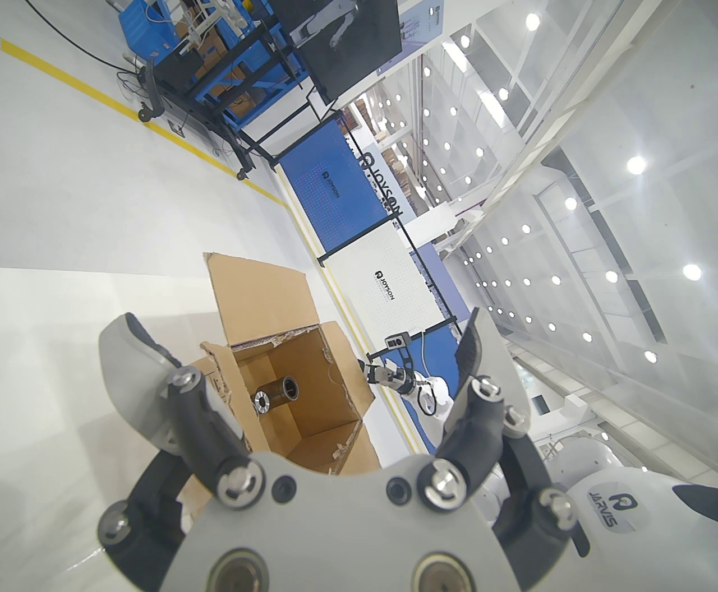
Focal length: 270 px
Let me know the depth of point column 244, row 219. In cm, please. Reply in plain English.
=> From the lens, point column 244, row 219 is about 220.6 centimeters away.
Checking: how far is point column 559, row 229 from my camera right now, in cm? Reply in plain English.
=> Measured from the camera, point column 559, row 229 is 502.5 centimeters away.
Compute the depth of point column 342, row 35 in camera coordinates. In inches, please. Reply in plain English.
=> Point column 342, row 35 lies at roughly 73.6 inches from the camera.
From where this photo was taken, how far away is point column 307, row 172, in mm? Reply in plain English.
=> Looking through the camera, point column 307, row 172 is about 3400 millimeters away.
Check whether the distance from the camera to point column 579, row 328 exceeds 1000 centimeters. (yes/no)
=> no
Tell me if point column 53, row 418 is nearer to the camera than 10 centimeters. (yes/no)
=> no
